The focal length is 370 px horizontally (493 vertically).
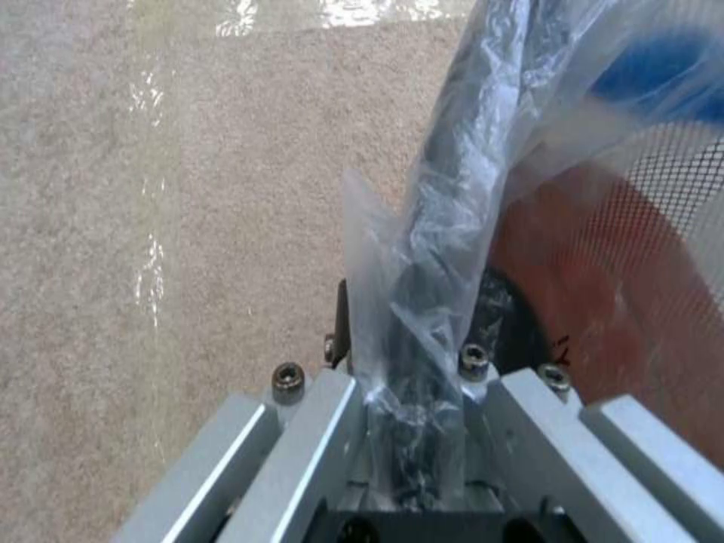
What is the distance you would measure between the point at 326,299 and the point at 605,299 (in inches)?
8.30

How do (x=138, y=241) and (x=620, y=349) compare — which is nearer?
(x=620, y=349)

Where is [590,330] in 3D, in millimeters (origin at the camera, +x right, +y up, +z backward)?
(133, -27, -214)

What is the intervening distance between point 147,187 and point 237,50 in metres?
0.131

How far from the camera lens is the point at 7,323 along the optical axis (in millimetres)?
301

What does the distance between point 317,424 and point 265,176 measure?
29.4 centimetres

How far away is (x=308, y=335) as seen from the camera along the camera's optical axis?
326 millimetres

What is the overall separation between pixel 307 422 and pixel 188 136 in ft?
1.076

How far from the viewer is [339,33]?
1.227 ft

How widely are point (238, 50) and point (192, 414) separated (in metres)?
0.259

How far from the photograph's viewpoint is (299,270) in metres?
0.334

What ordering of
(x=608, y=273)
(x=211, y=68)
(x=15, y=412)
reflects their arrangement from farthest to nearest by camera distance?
(x=211, y=68), (x=15, y=412), (x=608, y=273)

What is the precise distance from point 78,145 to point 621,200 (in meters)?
0.420

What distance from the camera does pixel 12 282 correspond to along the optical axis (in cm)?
30.7

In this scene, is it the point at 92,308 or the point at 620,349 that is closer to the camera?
the point at 620,349

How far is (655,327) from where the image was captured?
0.634 feet

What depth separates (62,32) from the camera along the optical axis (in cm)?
34.7

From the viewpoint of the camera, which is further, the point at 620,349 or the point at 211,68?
the point at 211,68

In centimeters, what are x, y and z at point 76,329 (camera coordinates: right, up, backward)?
(-24.1, -3.8, -30.6)

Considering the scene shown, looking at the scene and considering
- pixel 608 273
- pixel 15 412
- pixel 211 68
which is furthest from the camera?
pixel 211 68

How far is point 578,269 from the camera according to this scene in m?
0.211

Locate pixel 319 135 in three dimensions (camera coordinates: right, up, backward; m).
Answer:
(-0.042, 0.097, -0.355)

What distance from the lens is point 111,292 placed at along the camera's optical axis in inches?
12.35
